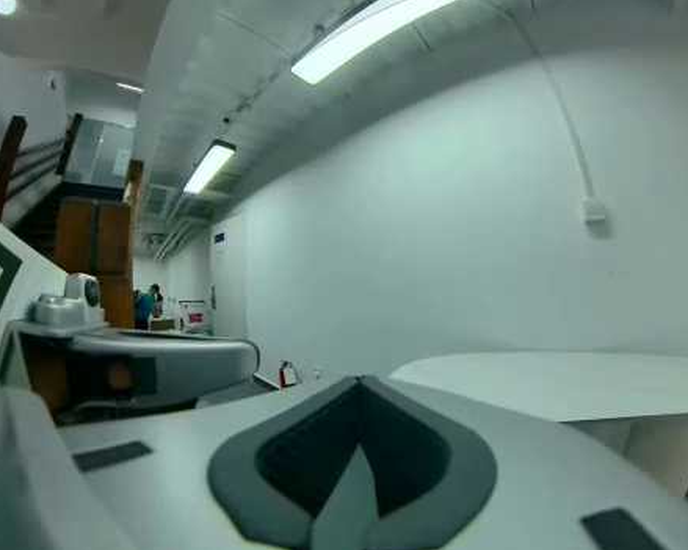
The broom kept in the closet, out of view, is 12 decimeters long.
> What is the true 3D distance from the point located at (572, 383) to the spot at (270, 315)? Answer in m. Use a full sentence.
Taking depth into account, the point located at (572, 383) and the spot at (270, 315) are 2.25 m apart.
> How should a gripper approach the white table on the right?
Move toward it slowly and stay clear of its edge to avoid bumping it.
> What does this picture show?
A wide-angle view of an indoor space with a long pale wall, ceiling lights, a white tabletop, stairs and someone in the background, with gripper parts in the foreground.
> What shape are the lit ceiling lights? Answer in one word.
Rectangular
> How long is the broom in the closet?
The broom is 12 decimeters long.
